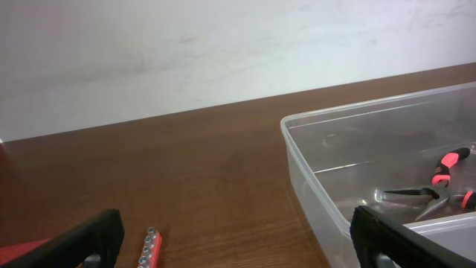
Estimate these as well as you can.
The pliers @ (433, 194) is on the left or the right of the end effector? Right.
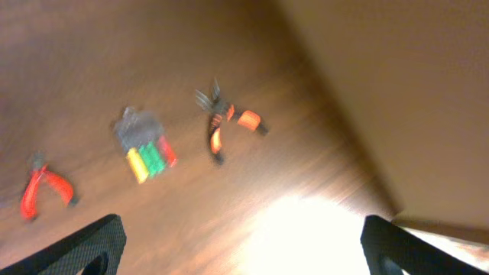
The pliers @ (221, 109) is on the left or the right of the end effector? Left.
